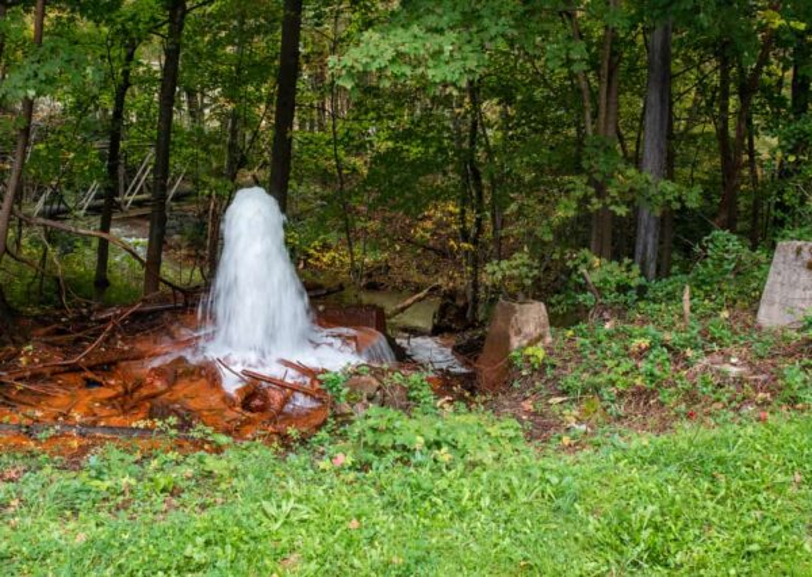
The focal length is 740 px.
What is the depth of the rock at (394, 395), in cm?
728.5
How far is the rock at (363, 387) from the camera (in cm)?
740.6
